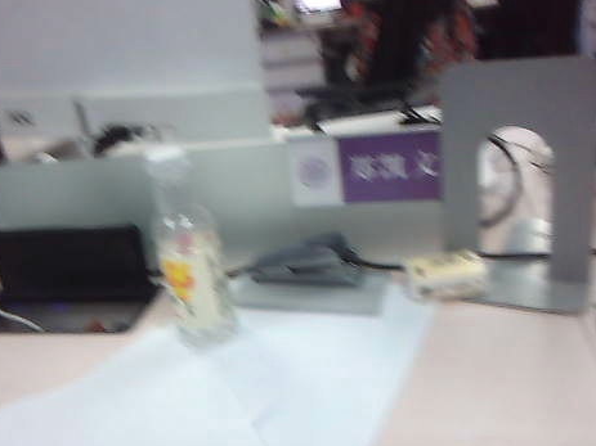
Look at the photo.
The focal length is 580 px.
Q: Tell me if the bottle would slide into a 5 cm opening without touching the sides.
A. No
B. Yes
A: A
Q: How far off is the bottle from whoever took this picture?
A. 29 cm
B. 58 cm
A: B
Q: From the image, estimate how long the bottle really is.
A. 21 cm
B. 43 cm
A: A
